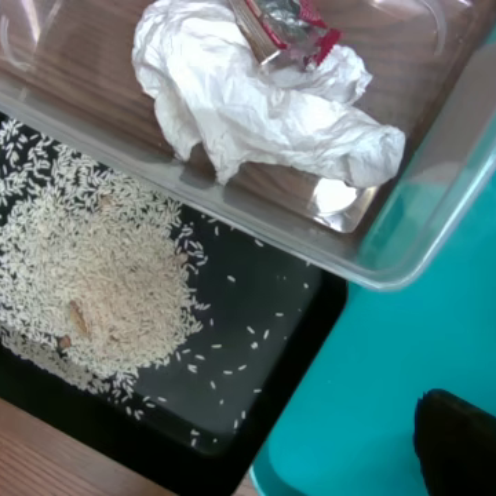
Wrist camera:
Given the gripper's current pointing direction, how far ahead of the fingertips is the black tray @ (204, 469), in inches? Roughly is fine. 6
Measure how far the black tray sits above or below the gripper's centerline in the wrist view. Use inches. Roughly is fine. down: 8
